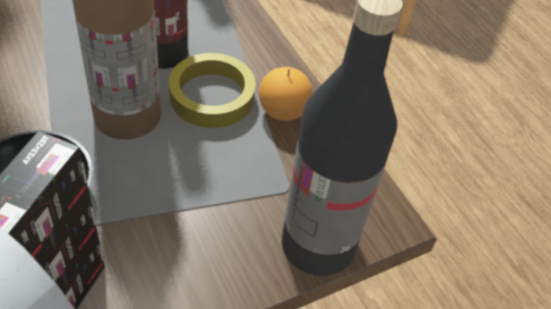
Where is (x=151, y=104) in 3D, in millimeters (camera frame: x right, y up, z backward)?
(-134, 54, -722)

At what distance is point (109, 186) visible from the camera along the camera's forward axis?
0.70m

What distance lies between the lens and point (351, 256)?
65.1 centimetres

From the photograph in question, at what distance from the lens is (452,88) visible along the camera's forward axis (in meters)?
1.85

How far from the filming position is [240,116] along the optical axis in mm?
767

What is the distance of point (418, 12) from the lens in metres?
2.05

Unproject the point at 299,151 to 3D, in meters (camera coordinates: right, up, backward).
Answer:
(0.020, 0.003, -0.555)

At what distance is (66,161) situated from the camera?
0.49m

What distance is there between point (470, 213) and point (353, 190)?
1110 millimetres

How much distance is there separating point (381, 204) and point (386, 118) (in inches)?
8.78

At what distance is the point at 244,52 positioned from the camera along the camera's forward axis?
33.46 inches

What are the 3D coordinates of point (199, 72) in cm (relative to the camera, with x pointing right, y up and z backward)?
(-9.2, 9.9, -80.9)

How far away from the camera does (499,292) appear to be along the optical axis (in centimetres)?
145.2

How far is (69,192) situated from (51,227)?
0.03 meters

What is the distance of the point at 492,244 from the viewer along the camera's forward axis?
5.021 ft

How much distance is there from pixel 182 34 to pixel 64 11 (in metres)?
0.19
